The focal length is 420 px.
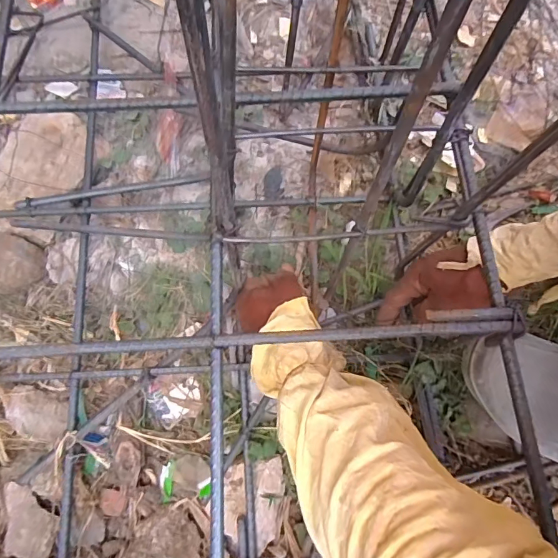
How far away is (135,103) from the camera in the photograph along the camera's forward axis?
1.104 feet

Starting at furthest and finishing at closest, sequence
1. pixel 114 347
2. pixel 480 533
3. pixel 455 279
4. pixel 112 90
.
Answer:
pixel 112 90 > pixel 455 279 > pixel 114 347 > pixel 480 533

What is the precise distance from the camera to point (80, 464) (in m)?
0.47

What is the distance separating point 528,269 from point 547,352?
0.14 meters

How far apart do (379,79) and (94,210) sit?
391mm

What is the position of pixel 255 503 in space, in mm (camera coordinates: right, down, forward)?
(-24, 226, 433)

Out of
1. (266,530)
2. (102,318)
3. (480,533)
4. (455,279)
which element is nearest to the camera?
(480,533)

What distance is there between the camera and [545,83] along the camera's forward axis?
0.59m

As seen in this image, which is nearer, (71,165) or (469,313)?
(469,313)

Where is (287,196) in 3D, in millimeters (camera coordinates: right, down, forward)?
(11, -111, 564)

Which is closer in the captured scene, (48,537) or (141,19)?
(48,537)

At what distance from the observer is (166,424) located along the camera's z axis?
474mm

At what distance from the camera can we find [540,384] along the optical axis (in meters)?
0.41

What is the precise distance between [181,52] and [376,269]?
0.42 m

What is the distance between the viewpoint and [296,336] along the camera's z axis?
0.29 meters

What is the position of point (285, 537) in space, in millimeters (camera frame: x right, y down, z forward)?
(7, 264, 439)

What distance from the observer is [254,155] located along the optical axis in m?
0.58

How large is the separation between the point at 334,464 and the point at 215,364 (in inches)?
3.91

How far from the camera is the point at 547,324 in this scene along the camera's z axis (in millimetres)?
486

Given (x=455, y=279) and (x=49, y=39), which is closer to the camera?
(x=455, y=279)

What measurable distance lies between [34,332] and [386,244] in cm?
44.1

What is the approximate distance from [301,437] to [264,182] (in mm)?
359

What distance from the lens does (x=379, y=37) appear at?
617mm
